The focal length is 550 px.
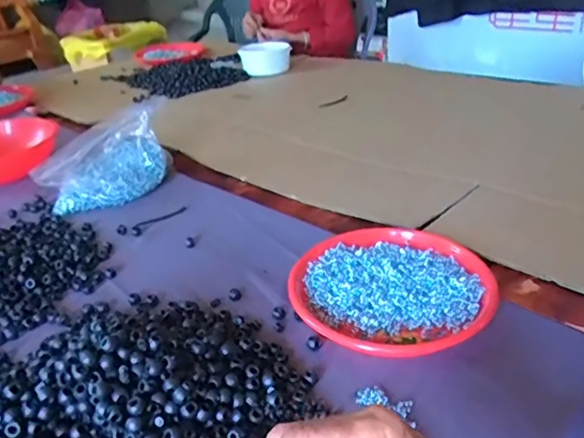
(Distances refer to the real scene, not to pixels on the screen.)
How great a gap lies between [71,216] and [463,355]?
66.0 centimetres

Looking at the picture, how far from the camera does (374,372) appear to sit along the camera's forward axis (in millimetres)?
554

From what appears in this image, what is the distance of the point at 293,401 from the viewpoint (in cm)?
52.6

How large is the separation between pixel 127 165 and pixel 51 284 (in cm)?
31.2

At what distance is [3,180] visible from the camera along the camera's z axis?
103.7cm

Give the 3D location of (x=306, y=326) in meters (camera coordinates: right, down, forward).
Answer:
(0.017, 0.121, 0.617)

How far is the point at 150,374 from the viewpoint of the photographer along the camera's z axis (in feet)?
1.612

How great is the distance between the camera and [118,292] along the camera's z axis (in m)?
0.715

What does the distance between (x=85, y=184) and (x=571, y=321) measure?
2.499 feet

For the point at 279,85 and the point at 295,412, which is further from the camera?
the point at 279,85

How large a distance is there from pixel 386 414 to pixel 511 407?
0.309m

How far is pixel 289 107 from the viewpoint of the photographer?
1.360 metres

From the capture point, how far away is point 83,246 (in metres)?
0.810

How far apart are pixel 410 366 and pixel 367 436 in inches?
12.25

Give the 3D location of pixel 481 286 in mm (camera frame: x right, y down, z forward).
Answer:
(222, 80, 643)

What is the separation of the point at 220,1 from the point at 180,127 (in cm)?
134.0

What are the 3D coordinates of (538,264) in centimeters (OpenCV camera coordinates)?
(48.0, 8.9, 106.8)

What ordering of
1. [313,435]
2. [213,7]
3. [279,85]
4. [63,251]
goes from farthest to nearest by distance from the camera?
[213,7] > [279,85] > [63,251] > [313,435]

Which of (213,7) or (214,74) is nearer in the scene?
(214,74)

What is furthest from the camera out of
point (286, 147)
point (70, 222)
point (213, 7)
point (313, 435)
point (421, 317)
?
point (213, 7)

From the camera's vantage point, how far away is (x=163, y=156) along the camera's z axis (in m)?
1.006

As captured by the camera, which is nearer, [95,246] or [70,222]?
[95,246]

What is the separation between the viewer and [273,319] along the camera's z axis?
646 mm
